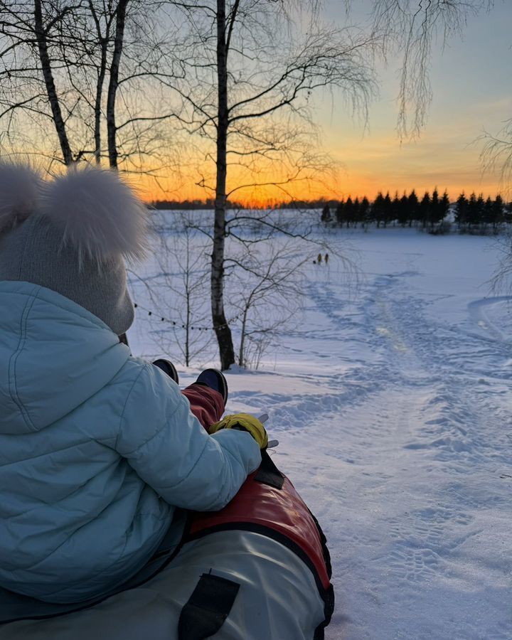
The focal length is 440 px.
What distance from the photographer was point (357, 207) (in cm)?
6400

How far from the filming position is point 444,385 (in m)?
6.39

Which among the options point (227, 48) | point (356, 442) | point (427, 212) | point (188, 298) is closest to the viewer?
point (356, 442)

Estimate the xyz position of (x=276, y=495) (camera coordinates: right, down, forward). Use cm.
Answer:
(8, 69, 176)

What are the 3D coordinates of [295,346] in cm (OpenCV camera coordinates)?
(111, 75, 1248)

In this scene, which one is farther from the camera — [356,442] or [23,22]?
[356,442]

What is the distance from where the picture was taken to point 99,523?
1.35m

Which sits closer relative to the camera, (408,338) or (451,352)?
(451,352)

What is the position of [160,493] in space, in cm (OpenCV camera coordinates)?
(-31, 56, 144)

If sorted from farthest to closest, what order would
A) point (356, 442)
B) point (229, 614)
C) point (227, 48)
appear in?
point (227, 48), point (356, 442), point (229, 614)

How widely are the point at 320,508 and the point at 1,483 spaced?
1.76 meters

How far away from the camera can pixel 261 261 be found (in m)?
8.54

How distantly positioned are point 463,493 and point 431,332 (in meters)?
10.4

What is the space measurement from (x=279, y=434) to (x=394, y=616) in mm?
2234

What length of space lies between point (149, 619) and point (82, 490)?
40 centimetres

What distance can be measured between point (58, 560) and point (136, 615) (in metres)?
0.27

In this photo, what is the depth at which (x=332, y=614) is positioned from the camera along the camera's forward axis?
1.72 metres

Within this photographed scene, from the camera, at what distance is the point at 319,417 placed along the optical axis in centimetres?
459

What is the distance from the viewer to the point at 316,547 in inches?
64.5

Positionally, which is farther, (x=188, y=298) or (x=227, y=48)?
(x=188, y=298)

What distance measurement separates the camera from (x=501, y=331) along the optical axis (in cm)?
1250

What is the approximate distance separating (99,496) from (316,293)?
777 inches

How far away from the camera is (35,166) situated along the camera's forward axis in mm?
1635
